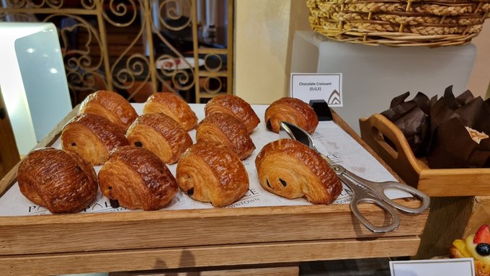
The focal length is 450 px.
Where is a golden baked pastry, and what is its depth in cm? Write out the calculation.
Position in the image: (297, 172)
Edges: (257, 155), (340, 192)
Apparent span = √((340 − 257)² + (192 − 155)²) = 91 px
True span ≈ 11.4 cm
Distance from the camera = focal length × true span ÷ apparent span = 450 × 11.4 ÷ 91 = 56.4 cm
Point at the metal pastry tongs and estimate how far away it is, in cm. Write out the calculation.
Position in the image: (362, 185)
Edges: (280, 127), (420, 212)
Apparent span = √((420 − 280)² + (212 − 127)²) = 164 px
True span ≈ 20.4 cm
Distance from the camera = focal length × true span ÷ apparent span = 450 × 20.4 ÷ 164 = 56.0 cm
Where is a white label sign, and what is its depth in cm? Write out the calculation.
Position in the image: (318, 87)
Edges: (291, 83), (341, 91)
Apparent span = √((341 − 291)² + (91 − 83)²) = 51 px
True span ≈ 9.0 cm
Distance from the camera = focal length × true span ÷ apparent span = 450 × 9.0 ÷ 51 = 79.4 cm
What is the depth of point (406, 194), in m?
0.564
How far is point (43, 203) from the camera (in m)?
0.525
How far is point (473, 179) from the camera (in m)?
0.593
